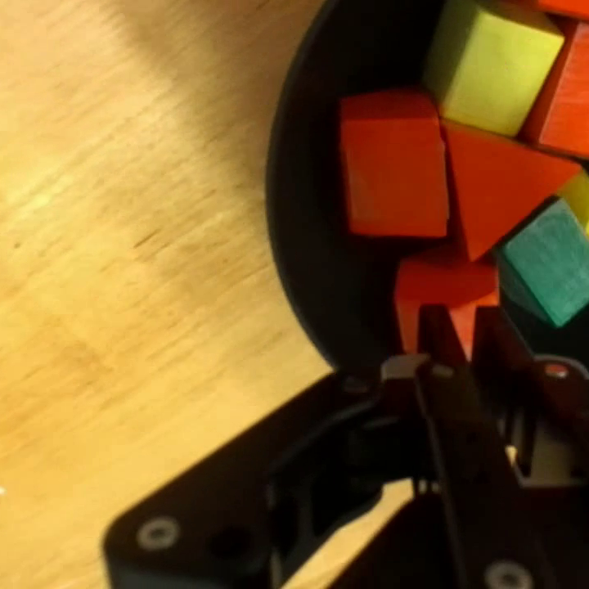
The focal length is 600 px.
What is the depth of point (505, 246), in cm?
19.5
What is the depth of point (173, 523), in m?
0.08
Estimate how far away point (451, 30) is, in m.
0.18
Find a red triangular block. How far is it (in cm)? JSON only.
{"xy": [508, 175], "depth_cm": 18.3}
